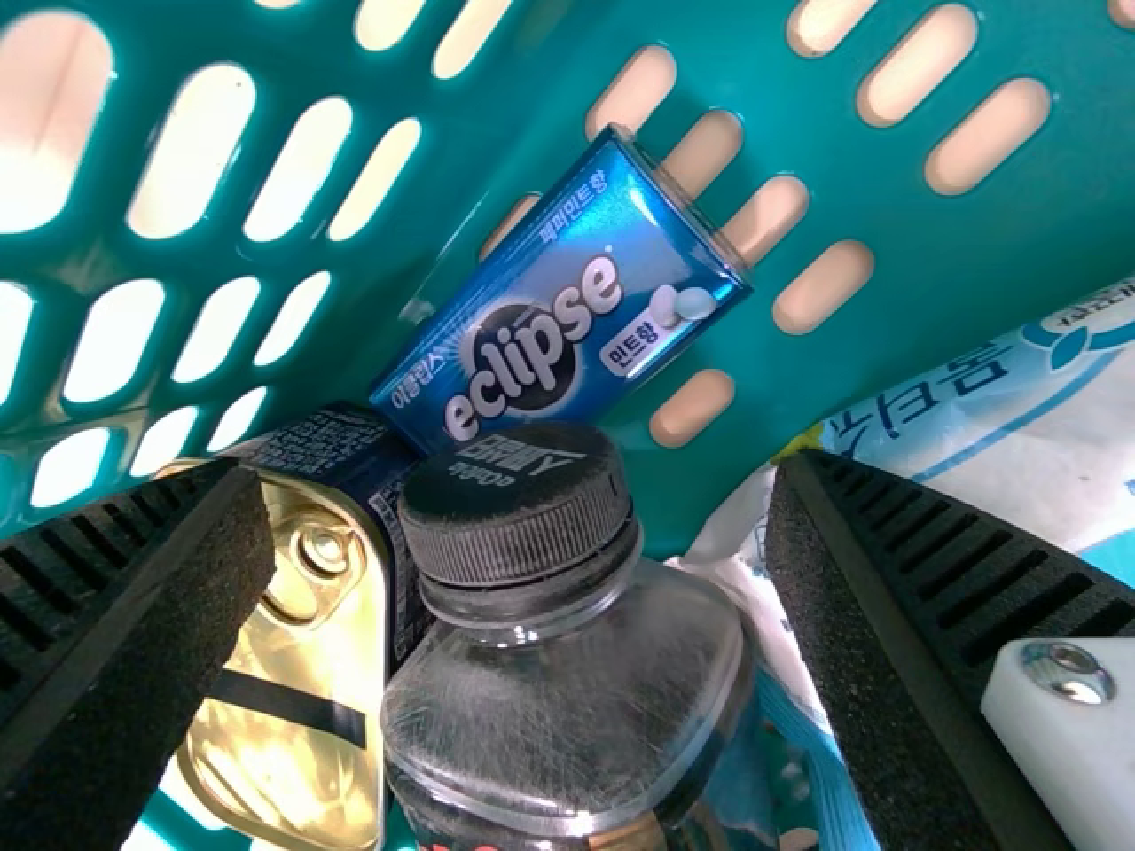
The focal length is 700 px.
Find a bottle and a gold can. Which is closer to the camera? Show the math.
Bottle: at (573, 710), depth ≈ 11.0 cm
Gold can: at (281, 752), depth ≈ 15.6 cm
Comparison: 11.0 < 15.6
Closer: bottle
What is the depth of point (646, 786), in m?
0.106
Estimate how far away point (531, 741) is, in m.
0.109
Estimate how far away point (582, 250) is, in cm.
12.4
